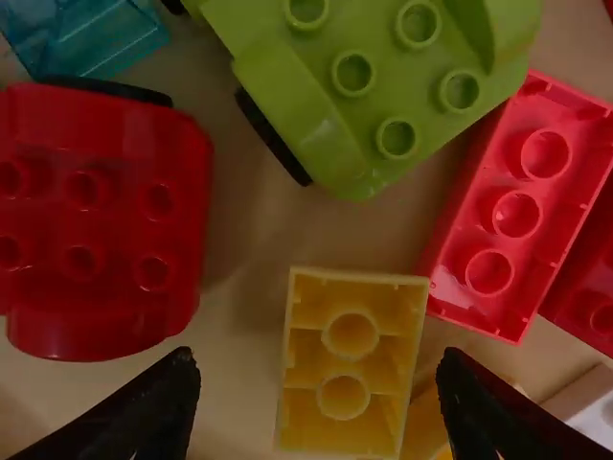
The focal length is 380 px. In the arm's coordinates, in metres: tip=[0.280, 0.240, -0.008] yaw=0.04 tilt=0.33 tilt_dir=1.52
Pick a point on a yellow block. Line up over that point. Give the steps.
Yellow block: pixel (350, 337)
Spot straight below the gripper: (316, 369)
Offset right in the picture ≈ 0.007 m
Offset up in the picture ≈ 0.010 m
Picture right, in the arm's axes = (cos(yaw), sin(yaw)) = (cos(0.04), sin(0.04)) = (0.999, 0.040)
Picture up, in the arm's axes = (-sin(yaw), cos(yaw)) = (-0.040, 0.999)
Move = offset right * picture right + offset up * picture up = 0.007 * (0.999, 0.040) + 0.010 * (-0.040, 0.999) = (0.007, 0.010) m
Target = tip + move = (0.280, 0.240) + (0.007, 0.010) = (0.287, 0.250) m
Length of the move = sqrt(0.007^2 + 0.010^2) = 0.012 m
Lined up before moving (within 0.02 m)? 0.012 < 0.02, so yes
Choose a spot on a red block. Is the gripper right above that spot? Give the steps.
Red block: pixel (516, 211)
Spot straight below the gripper: (316, 369)
Offset right in the picture ≈ 0.055 m
Offset up in the picture ≈ 0.039 m
Picture right, in the arm's axes = (cos(yaw), sin(yaw)) = (cos(0.04), sin(0.04)) = (0.999, 0.040)
Picture up, in the arm's axes = (-sin(yaw), cos(yaw)) = (-0.040, 0.999)
Move = offset right * picture right + offset up * picture up = 0.055 * (0.999, 0.040) + 0.039 * (-0.040, 0.999) = (0.053, 0.041) m
Target = tip + move = (0.280, 0.240) + (0.053, 0.041) = (0.333, 0.281) m
Length of the move = sqrt(0.053^2 + 0.041^2) = 0.067 m
Lined up (within 0.02 m)? 0.067 >= 0.02, so no
